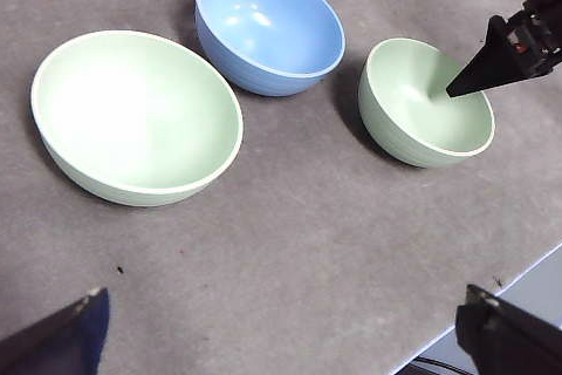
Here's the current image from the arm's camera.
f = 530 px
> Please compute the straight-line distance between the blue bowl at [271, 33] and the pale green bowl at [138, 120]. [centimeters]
17.8
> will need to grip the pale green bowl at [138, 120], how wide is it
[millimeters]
135
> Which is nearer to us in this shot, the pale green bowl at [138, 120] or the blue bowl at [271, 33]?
pale green bowl
